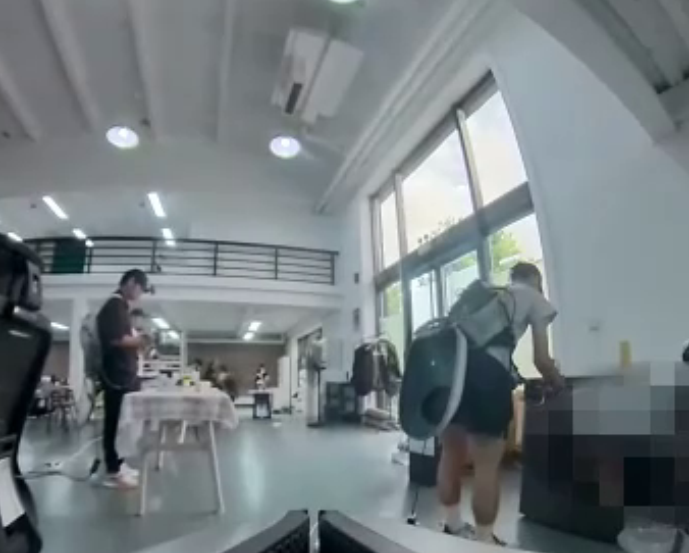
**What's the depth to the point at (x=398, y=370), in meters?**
4.47

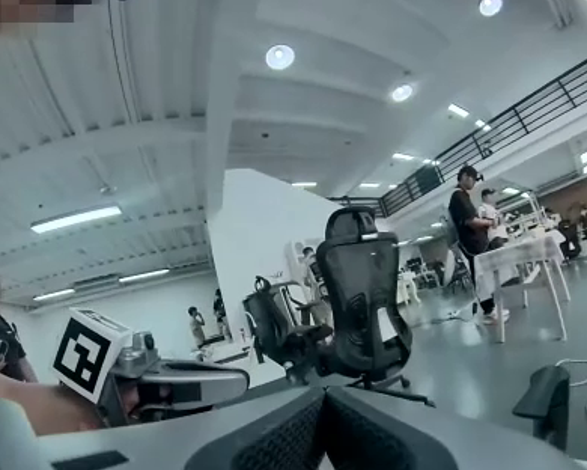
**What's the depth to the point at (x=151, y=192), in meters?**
2.85

